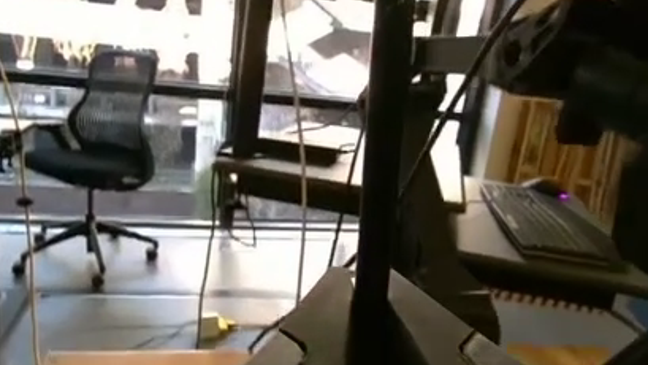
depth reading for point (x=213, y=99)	3.08 m
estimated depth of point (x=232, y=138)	0.99 m
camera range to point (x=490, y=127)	3.42 m
